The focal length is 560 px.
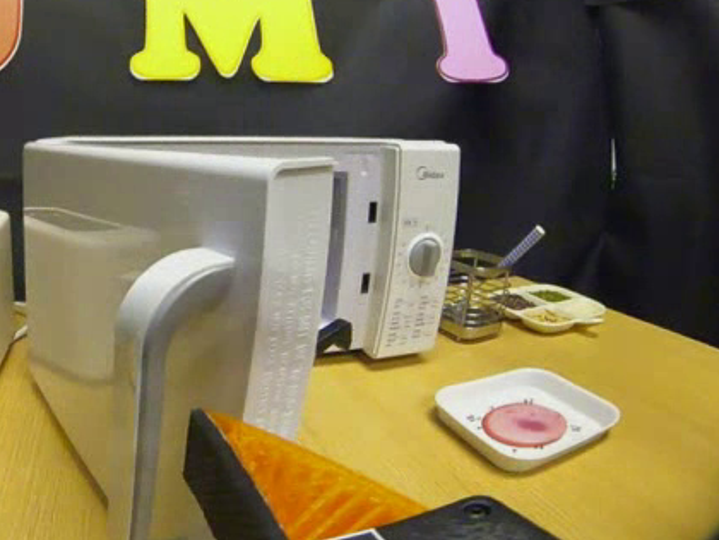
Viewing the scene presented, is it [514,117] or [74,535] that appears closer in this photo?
[74,535]

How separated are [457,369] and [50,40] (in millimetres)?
741

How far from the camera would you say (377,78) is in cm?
91.2

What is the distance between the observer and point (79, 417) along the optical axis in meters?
0.294

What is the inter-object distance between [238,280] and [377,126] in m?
0.809

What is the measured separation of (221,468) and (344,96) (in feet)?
2.803

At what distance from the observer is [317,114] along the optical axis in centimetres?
87.6

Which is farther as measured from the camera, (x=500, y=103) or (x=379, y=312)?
(x=500, y=103)

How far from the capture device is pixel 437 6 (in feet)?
3.086

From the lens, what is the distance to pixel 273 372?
172 mm

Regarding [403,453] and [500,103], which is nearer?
[403,453]

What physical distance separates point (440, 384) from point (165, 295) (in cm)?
43.7

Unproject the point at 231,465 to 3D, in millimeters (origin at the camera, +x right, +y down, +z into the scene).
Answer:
(-26, 54, 125)

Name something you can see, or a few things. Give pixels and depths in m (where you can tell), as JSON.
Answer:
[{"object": "white microwave", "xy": [401, 240], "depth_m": 0.528}, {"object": "white square plate", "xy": [579, 403]}]

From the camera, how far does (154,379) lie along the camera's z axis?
163 millimetres

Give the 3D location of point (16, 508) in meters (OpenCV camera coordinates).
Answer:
(-0.178, 0.173, 0.255)

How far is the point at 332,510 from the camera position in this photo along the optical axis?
10.9 cm

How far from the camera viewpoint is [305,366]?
183 mm
